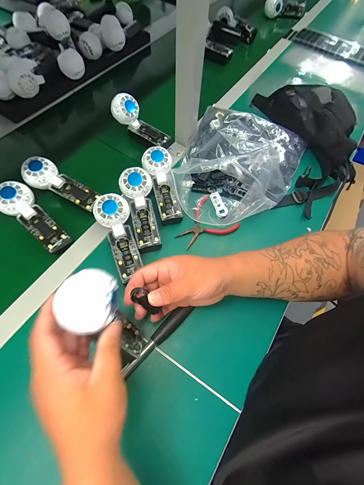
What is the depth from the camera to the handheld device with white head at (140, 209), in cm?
43.3
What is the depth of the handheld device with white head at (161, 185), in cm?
46.4
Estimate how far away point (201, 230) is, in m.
0.449
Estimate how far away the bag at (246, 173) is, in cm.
50.1
